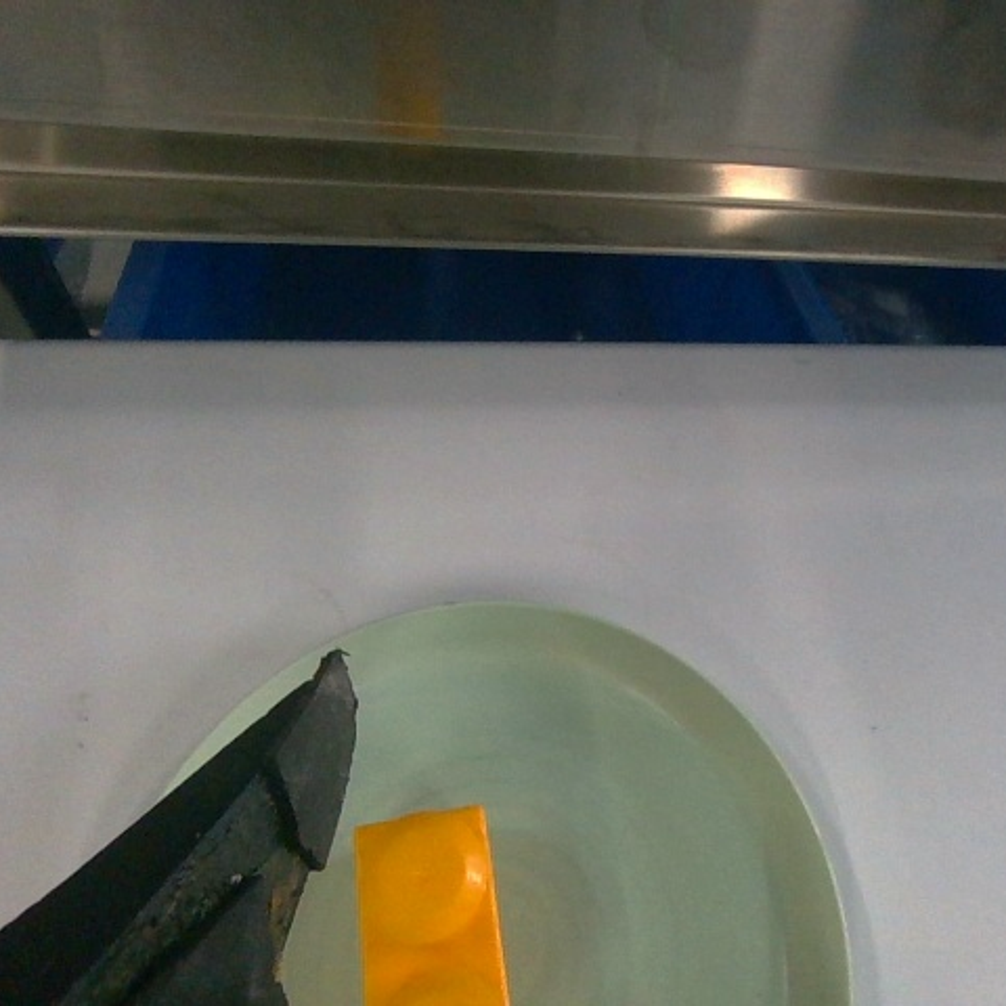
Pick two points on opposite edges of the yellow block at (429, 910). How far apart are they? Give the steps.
Actual span ≈ 2.7 cm
Opposite edges: (360, 916), (496, 905)
Span in the image = √((496 − 360)² + (916 − 905)²) = 136 px
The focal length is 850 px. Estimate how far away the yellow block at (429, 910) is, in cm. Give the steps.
Distance from the camera = focal length × actual span ÷ span in the image = 850 × 2.7 ÷ 136 = 16.9 cm
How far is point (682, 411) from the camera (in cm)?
32.6
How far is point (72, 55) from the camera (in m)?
0.184
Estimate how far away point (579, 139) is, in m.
0.219
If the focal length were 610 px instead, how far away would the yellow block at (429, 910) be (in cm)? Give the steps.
Distance from the camera = focal length × actual span ÷ span in the image = 610 × 2.7 ÷ 136 = 12.1 cm
